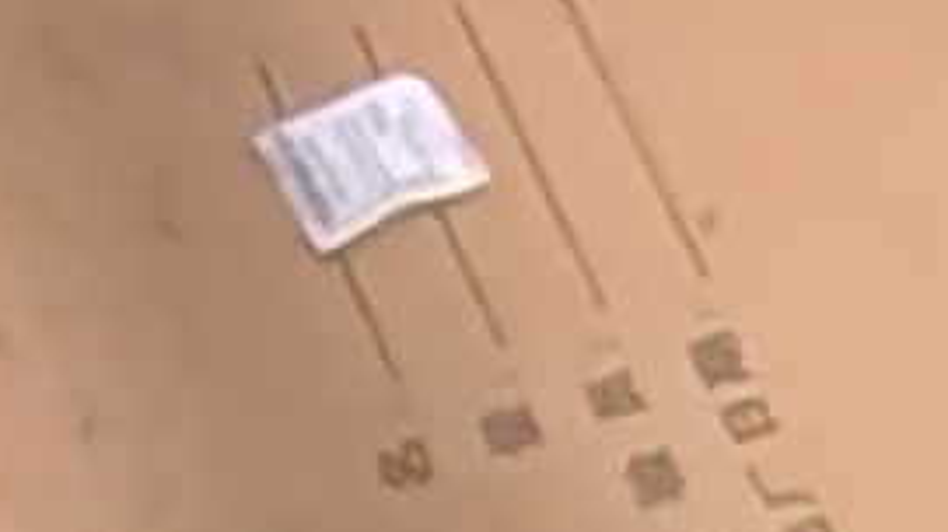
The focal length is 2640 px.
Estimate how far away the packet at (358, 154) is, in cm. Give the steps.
Endpoints: (280, 197), (457, 119)
Actual size ≈ 5.7 cm
Size in the image = sqrt((457 - 280)^2 + (197 - 119)^2) = 193 px
Depth = focal length * actual size / size in the image = 2640 * 5.7 / 193 = 78.0 cm
